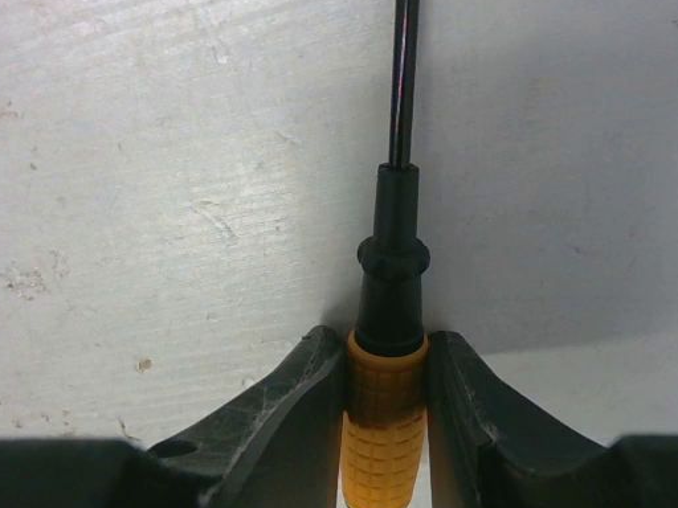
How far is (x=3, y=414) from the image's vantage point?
0.590ft

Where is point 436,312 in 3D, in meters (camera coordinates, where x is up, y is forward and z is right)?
(-0.015, 0.145, 0.025)

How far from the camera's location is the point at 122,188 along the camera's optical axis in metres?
0.14

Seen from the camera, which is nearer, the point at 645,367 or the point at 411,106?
the point at 411,106

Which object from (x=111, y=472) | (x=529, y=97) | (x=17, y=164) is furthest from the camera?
(x=17, y=164)

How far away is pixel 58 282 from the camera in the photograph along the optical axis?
0.15 metres

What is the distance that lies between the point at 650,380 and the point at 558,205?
0.201 feet

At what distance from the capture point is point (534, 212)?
0.421 ft

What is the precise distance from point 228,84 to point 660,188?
0.316 feet

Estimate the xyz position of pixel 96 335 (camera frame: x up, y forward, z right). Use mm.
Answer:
(-22, 160, -65)

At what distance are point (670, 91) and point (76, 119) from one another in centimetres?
12.6

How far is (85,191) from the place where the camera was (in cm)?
13.9

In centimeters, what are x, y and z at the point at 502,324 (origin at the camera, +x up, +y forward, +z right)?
(-1.8, 14.4, 4.2)

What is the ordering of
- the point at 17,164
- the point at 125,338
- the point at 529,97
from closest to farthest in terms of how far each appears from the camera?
the point at 529,97 < the point at 17,164 < the point at 125,338

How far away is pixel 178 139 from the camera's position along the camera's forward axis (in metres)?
0.13

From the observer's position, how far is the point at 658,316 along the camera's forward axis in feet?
0.45

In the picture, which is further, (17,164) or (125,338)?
(125,338)

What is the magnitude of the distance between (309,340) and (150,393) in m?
0.06

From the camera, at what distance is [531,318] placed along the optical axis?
14.2 centimetres

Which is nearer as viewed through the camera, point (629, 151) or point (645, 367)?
point (629, 151)

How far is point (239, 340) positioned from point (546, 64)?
10.1 cm

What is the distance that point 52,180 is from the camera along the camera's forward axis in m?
0.14

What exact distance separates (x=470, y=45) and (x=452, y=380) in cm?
6.5
